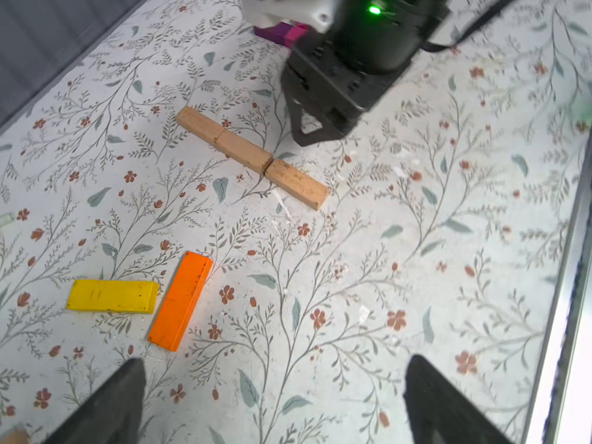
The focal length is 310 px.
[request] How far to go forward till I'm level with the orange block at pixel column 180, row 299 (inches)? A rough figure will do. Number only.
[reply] 7
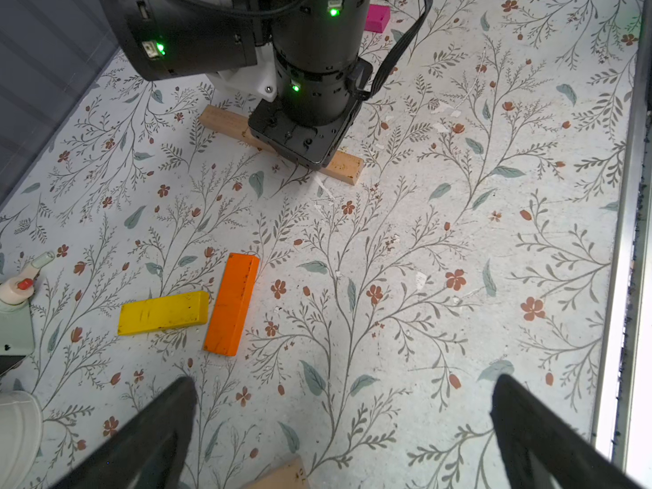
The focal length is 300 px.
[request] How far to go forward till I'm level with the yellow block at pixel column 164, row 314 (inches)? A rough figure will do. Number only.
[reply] 6
